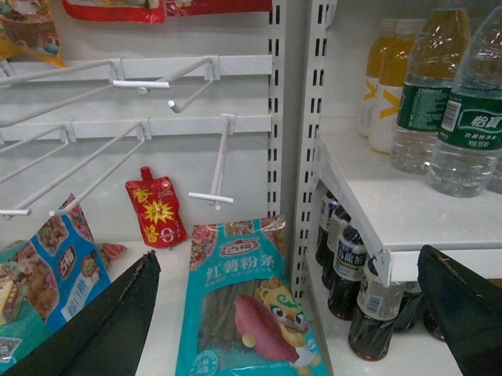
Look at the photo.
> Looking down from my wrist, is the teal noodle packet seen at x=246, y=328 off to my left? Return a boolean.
true
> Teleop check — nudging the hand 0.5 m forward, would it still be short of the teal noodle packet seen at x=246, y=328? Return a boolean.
false
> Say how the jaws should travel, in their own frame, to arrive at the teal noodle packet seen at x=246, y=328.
left by 0.024 m; down by 0.314 m; forward by 0.212 m
